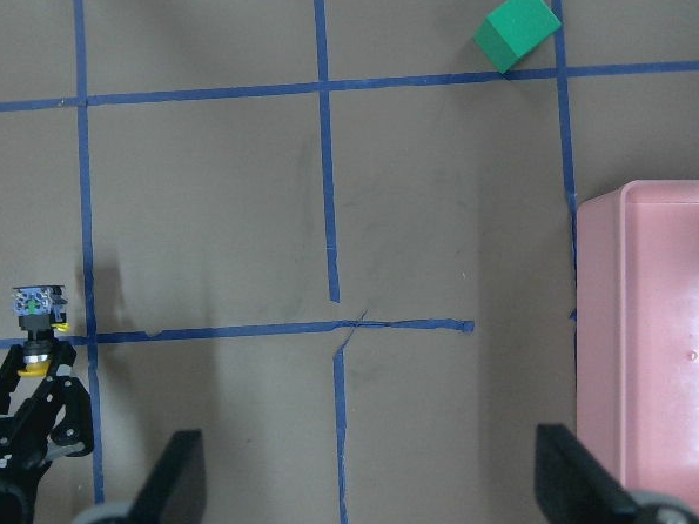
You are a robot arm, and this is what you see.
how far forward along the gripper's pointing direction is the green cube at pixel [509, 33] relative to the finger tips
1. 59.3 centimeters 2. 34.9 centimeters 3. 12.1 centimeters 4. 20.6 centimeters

2

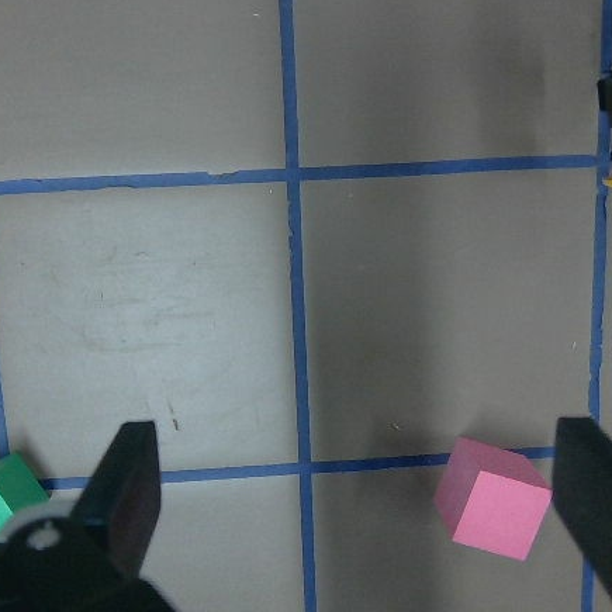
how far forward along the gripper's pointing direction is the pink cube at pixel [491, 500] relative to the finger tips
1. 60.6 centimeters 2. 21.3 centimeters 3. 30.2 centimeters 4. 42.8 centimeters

3

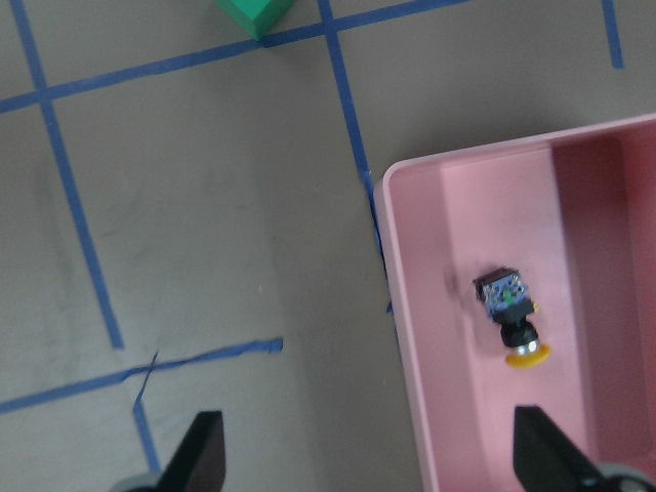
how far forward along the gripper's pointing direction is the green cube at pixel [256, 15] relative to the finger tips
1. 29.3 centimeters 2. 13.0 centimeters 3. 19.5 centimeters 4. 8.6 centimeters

3

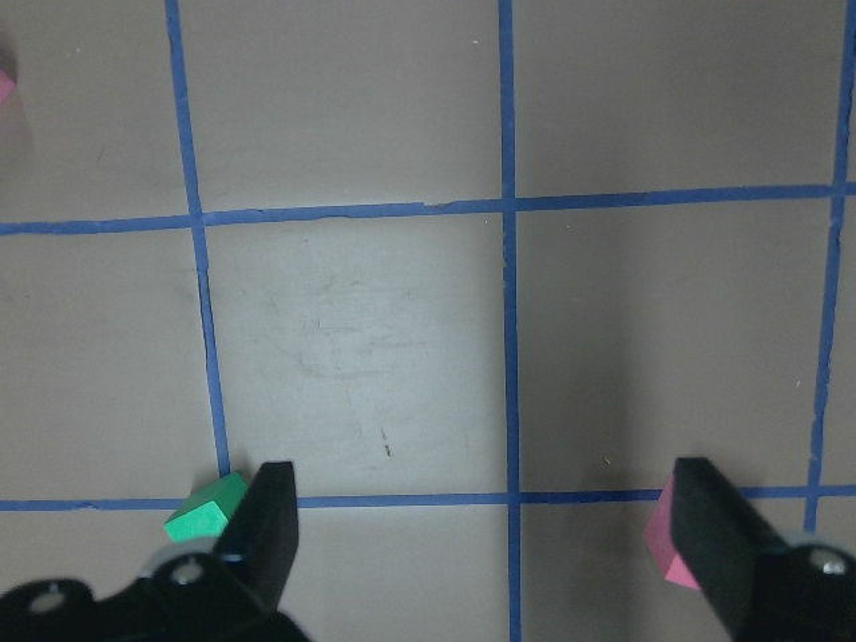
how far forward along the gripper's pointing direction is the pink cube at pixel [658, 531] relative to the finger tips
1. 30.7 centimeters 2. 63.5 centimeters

1

